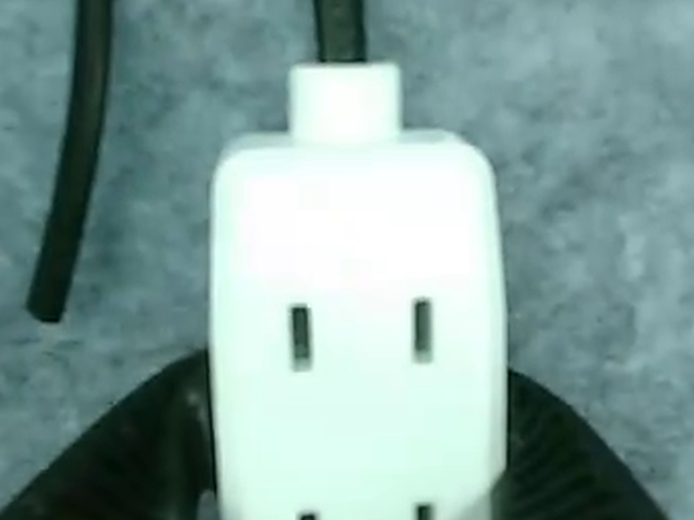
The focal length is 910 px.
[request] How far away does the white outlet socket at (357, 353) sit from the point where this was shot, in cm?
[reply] 9.3 cm.
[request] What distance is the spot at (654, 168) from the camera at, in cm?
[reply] 10.0 cm.
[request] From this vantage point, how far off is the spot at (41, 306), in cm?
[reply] 10.6 cm.
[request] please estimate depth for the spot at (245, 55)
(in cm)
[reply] 9.6 cm.
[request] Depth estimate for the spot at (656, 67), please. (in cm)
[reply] 9.5 cm.
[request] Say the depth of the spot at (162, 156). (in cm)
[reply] 10.1 cm.
